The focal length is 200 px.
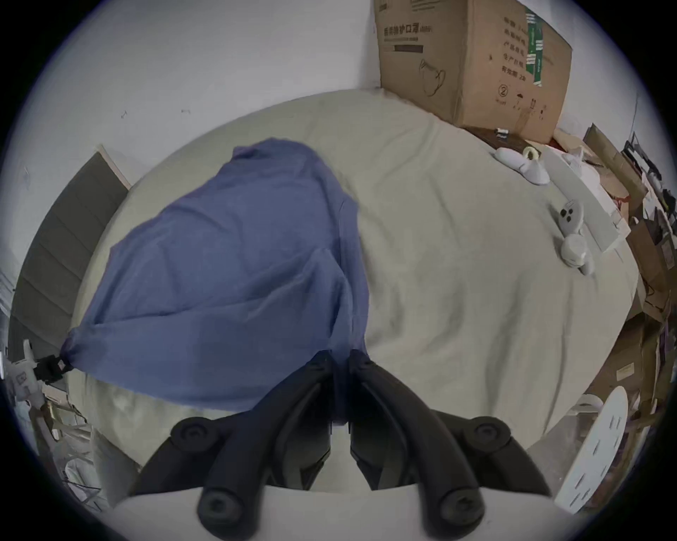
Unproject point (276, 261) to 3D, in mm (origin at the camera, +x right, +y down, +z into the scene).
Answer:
(-66, -10, 207)

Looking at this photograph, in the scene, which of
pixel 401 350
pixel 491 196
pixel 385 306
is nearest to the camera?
pixel 401 350

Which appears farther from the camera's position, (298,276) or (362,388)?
(298,276)

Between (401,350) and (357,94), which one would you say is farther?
(357,94)

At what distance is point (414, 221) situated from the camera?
22.1 centimetres

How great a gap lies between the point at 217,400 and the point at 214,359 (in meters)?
0.041

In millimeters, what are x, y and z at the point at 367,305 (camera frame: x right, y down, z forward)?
(26, 31, 177)

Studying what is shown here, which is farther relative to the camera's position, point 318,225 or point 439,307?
point 318,225

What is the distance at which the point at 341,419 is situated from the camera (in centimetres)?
8.3

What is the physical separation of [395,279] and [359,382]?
0.129m

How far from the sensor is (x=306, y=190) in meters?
0.266

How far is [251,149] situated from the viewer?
13.20 inches

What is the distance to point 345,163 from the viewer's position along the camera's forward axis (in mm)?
296

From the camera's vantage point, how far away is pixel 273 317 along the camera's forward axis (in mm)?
173

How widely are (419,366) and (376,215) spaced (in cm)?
17.1

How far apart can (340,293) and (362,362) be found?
8.2 centimetres

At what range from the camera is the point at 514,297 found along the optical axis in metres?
0.159

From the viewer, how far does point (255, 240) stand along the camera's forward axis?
0.760 ft

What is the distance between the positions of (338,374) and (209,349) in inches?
6.14

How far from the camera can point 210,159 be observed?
1.412 feet

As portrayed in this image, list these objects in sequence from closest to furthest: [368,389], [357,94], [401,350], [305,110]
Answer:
[368,389] < [401,350] < [305,110] < [357,94]

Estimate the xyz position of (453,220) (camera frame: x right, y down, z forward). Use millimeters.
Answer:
(141, -62, 216)

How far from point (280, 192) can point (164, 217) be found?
269 millimetres
